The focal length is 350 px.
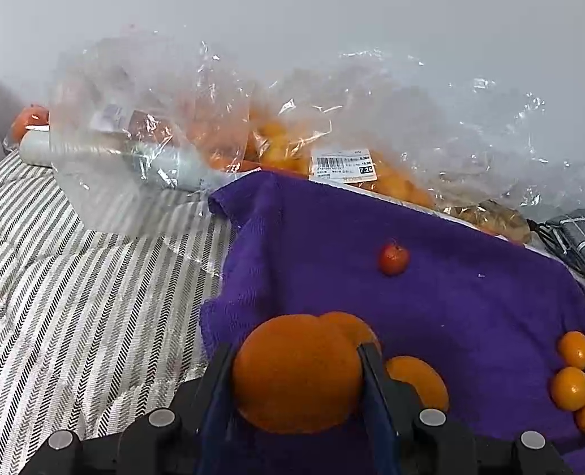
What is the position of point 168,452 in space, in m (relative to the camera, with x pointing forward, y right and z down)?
(0.064, -0.028, 0.048)

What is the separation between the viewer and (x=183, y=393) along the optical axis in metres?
0.084

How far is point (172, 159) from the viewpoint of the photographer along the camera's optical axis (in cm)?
23.7

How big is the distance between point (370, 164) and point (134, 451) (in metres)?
0.298

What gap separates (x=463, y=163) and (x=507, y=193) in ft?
0.210

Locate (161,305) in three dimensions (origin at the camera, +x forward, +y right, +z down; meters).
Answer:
(0.176, -0.071, 0.036)

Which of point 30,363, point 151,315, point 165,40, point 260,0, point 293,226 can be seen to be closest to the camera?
point 30,363

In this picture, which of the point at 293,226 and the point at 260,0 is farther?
the point at 260,0

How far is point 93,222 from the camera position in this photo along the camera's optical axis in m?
0.160

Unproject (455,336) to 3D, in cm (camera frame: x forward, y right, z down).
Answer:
(21.1, 11.1, 6.6)

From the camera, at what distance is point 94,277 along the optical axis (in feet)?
0.576

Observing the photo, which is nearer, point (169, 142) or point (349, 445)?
point (349, 445)

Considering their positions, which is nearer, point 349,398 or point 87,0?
point 349,398

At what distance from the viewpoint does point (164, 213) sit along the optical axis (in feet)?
0.771

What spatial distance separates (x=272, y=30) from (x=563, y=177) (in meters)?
0.359

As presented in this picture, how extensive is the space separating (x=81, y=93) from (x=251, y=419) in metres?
0.266

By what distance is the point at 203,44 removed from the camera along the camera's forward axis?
0.900ft

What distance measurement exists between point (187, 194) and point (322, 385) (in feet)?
0.631

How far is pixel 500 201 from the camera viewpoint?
337 millimetres

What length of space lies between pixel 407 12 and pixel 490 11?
105 mm

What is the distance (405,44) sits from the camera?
32.0 cm

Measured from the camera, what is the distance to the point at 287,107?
0.973 feet

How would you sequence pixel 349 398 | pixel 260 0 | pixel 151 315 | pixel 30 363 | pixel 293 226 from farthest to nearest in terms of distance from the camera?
pixel 260 0
pixel 293 226
pixel 151 315
pixel 30 363
pixel 349 398
